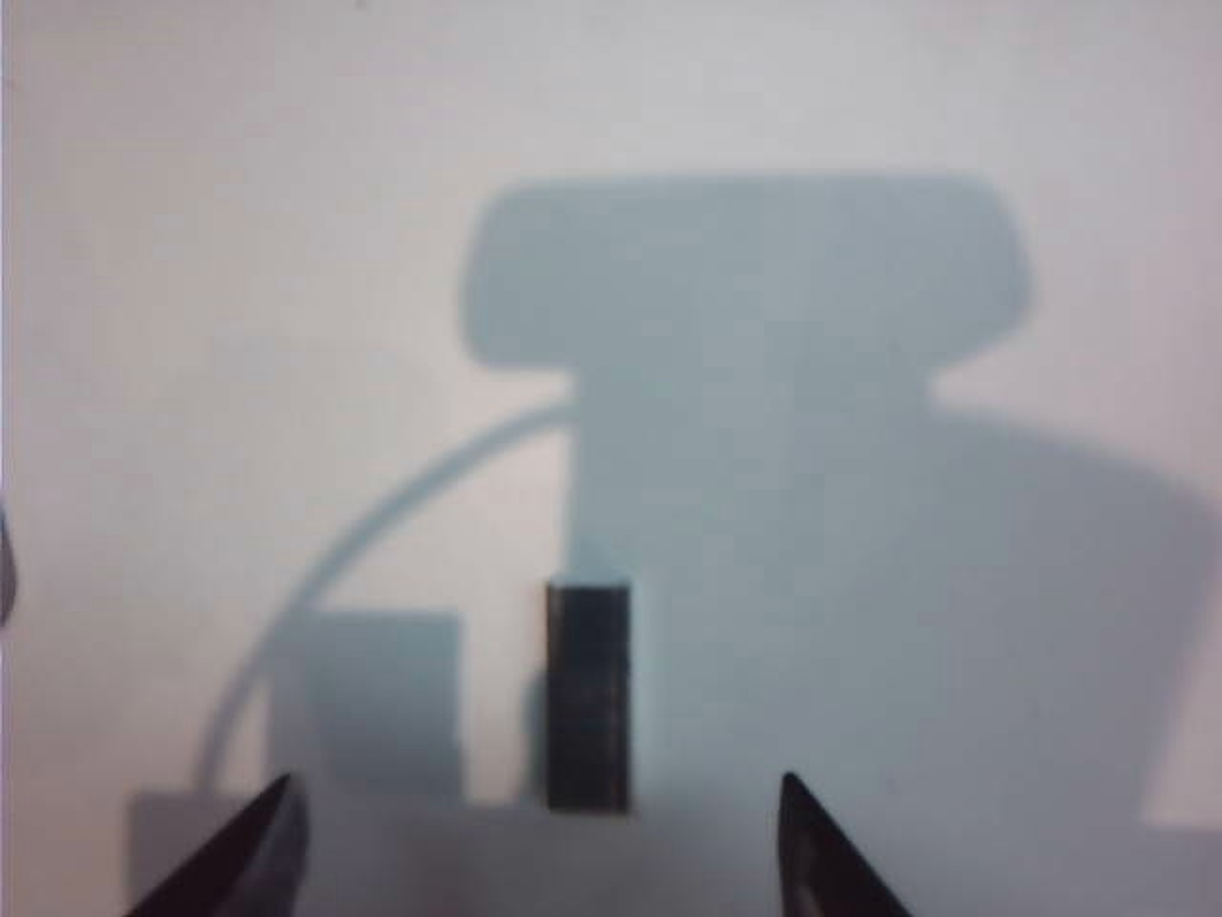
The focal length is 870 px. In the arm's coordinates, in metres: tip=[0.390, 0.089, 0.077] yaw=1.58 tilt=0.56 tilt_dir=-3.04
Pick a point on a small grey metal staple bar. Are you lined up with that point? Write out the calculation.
Small grey metal staple bar: pixel (587, 694)
Where the gripper would land: (578, 702)
Offset right in the image ≈ 0.001 m
Offset up in the image ≈ 0.002 m
Image right, in the arm's axes = (cos(yaw), sin(yaw)) = (cos(1.58), sin(1.58)) = (-0.009, 1.000)
Image up, in the arm's axes = (-sin(yaw), cos(yaw)) = (-1.000, -0.009)
Move = offset right × image right + offset up × image up = 0.001 × (-0.009, 1.000) + 0.002 × (-1.000, -0.009) = (-0.002, 0.001) m
Goal = tip + move = (0.390, 0.089) + (-0.002, 0.001) = (0.388, 0.090) m
Length of the move = √((-0.002)² + 0.001²) = 0.002 m
Lined up (within 0.02 m)? 0.002 < 0.02, so yes
